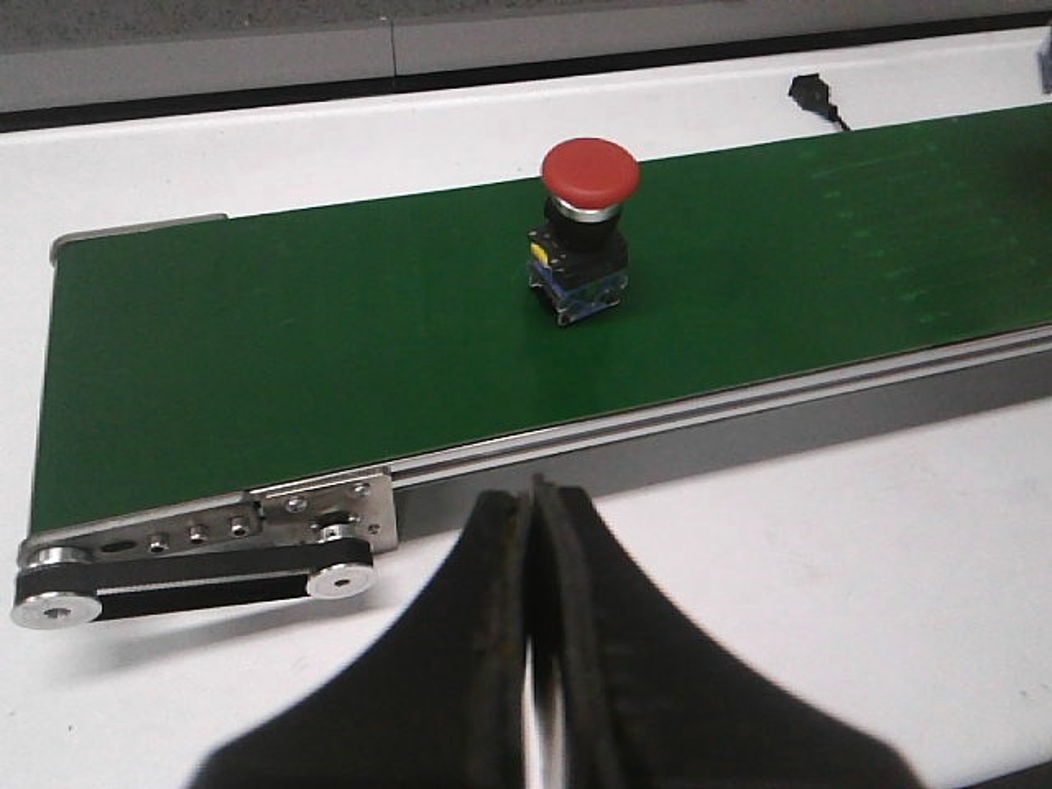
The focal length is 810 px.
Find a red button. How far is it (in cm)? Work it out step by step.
Position in the image: (585, 171)
Edge pixels: (543, 174), (638, 174)
Span in pixels = 638 - 543 = 95 px
Real span ~ 3.6 cm
Distance from the camera = focal length * real span / span in pixels = 810 * 3.6 / 95 = 30.7 cm
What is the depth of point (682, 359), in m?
0.356
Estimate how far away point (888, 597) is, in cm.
37.6
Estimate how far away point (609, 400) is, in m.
0.340
